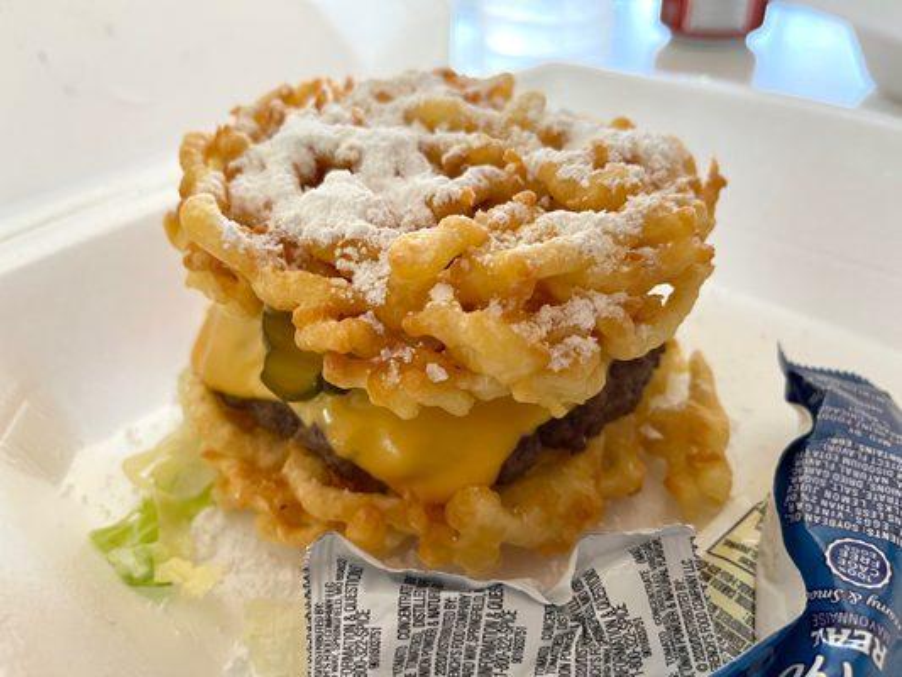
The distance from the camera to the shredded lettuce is 33.1 cm.
